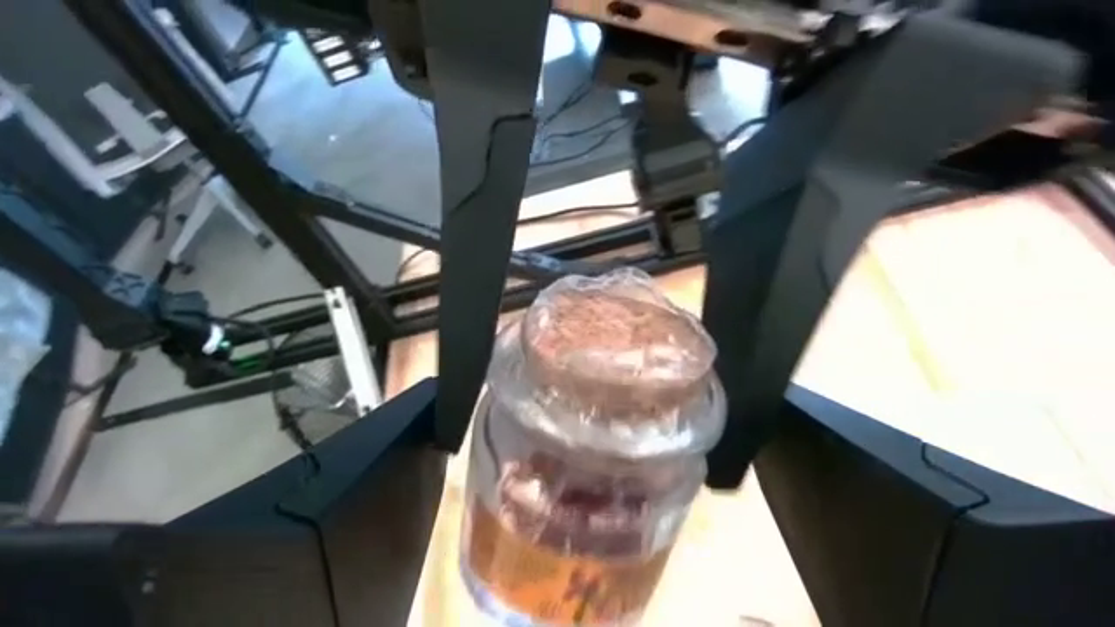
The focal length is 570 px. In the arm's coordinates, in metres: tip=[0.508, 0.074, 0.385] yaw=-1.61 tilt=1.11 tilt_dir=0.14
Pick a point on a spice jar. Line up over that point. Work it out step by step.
Spice jar: pixel (598, 427)
Spot straight below the gripper: (609, 405)
Offset right in the image ≈ 0.005 m
Offset up in the image ≈ -0.021 m
Image right, in the arm's axes = (cos(yaw), sin(yaw)) = (cos(-1.61), sin(-1.61)) = (-0.039, -0.999)
Image up, in the arm's axes = (-sin(yaw), cos(yaw)) = (0.999, -0.039)
Move = offset right * image right + offset up * image up = 0.005 * (-0.039, -0.999) + (-0.021) * (0.999, -0.039) = (-0.021, -0.004) m
New position = tip + move = (0.508, 0.074) + (-0.021, -0.004) = (0.487, 0.070) m
Distance to move = sqrt((-0.021)^2 + (-0.004)^2) = 0.021 m
Lined up before the move (within 0.02 m)? 0.021 >= 0.02, so no
